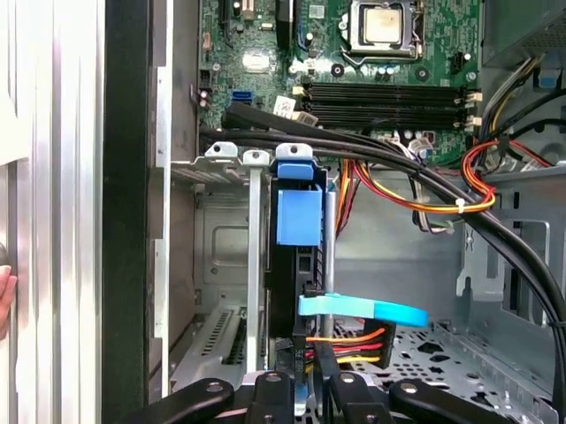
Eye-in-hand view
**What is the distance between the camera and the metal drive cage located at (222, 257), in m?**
0.321 metres

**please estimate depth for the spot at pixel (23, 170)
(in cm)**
31.9 centimetres

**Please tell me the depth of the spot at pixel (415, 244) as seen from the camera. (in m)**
0.329 metres

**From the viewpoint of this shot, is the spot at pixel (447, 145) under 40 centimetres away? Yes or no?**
yes

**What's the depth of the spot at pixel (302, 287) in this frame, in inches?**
6.7 inches

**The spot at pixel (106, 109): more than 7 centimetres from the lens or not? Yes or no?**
yes

